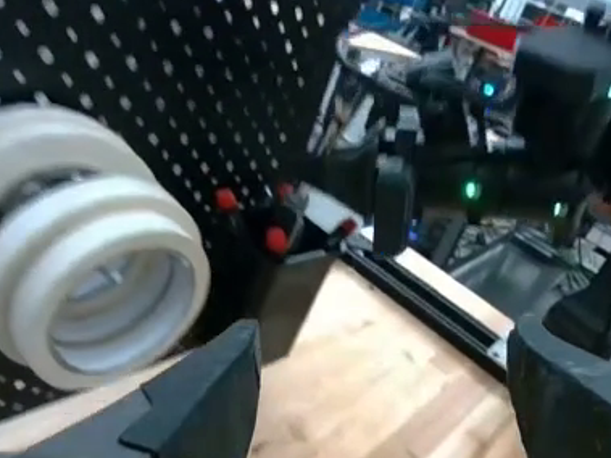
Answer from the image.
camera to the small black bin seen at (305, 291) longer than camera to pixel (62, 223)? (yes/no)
Yes.
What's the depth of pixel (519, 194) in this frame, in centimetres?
34.3 cm.
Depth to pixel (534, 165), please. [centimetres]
33.3 cm.
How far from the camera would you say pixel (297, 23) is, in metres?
0.397 m.
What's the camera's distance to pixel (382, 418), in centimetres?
58.7 cm.
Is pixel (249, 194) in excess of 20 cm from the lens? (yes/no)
Yes.
